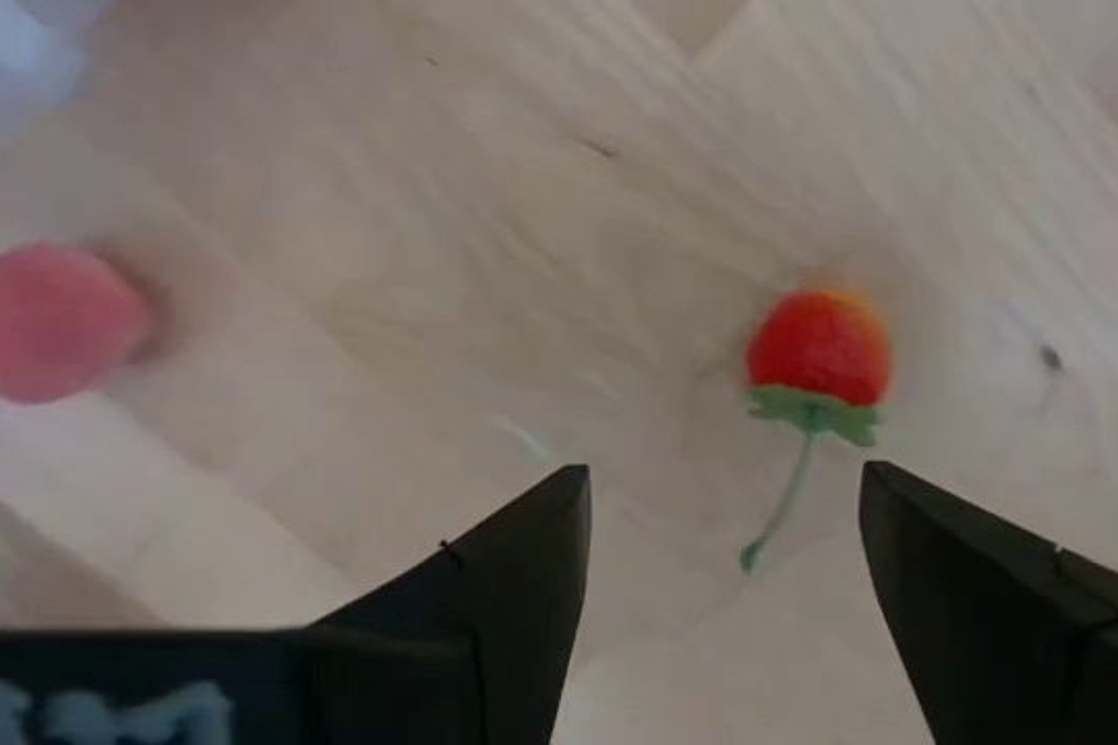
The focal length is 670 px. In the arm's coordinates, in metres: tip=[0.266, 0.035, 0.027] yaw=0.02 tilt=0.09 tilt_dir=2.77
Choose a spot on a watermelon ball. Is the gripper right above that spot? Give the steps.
Watermelon ball: at (73, 323)
Where the gripper would land: (722, 407)
Offset right in the picture ≈ -0.130 m
Offset up in the picture ≈ 0.020 m
Picture right, in the arm's axes = (cos(yaw), sin(yaw)) = (cos(0.02), sin(0.02)) = (1.000, 0.020)
Picture up, in the arm's axes = (-sin(yaw), cos(yaw)) = (-0.020, 1.000)
Move = offset right × picture right + offset up × picture up = -0.130 × (1.000, 0.020) + 0.020 × (-0.020, 1.000) = (-0.130, 0.017) m
Goal = tip + move = (0.266, 0.035) + (-0.130, 0.017) = (0.136, 0.052) m
Distance to move = √((-0.130)² + 0.017²) = 0.131 m
Lined up (within 0.02 m)? 0.131 ≥ 0.02, so no
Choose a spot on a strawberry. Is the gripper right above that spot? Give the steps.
Strawberry: at (818, 348)
Where the gripper would land: (722, 407)
Offset right in the picture ≈ 0.017 m
Offset up in the picture ≈ 0.018 m
Picture right, in the arm's axes = (cos(yaw), sin(yaw)) = (cos(0.02), sin(0.02)) = (1.000, 0.020)
Picture up, in the arm's axes = (-sin(yaw), cos(yaw)) = (-0.020, 1.000)
Move = offset right × picture right + offset up × picture up = 0.017 × (1.000, 0.020) + 0.018 × (-0.020, 1.000) = (0.017, 0.018) m
Goal = tip + move = (0.266, 0.035) + (0.017, 0.018) = (0.283, 0.053) m
Distance to move = √(0.017² + 0.018²) = 0.025 m
Lined up (within 0.02 m)? 0.025 ≥ 0.02, so no
